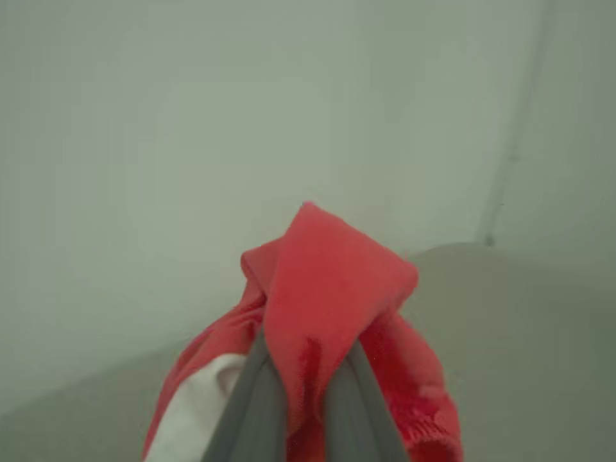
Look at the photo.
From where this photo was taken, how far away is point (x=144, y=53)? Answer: 0.380 m, roughly.
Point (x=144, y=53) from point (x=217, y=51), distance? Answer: Best guess: 0.093 m.
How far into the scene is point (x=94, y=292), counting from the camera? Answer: Maybe 0.422 m.
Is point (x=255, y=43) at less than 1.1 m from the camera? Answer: Yes
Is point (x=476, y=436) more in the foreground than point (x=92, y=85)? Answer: Yes
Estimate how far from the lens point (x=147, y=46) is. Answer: Roughly 0.379 m from the viewpoint.
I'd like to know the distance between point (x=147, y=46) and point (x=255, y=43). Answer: Around 0.144 m.
